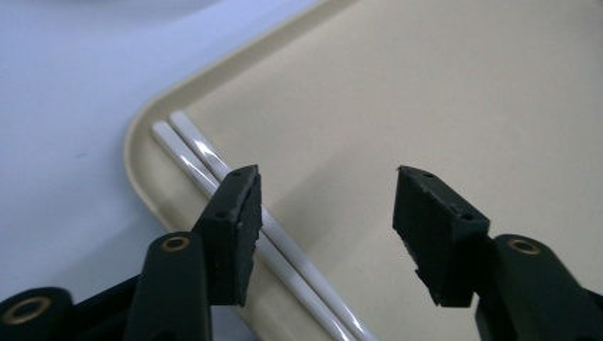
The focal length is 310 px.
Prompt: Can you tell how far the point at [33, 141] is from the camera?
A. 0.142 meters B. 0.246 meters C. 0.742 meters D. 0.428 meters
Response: A

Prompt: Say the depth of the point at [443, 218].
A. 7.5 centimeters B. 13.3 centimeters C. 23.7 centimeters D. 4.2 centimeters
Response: A

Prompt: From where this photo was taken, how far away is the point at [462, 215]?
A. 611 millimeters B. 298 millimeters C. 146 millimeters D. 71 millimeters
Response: D

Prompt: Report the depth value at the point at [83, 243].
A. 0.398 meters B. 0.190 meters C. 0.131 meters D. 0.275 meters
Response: C

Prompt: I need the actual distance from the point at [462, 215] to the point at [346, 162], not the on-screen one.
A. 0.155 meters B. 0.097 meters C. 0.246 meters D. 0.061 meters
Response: B

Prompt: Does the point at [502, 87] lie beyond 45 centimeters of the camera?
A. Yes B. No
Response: B

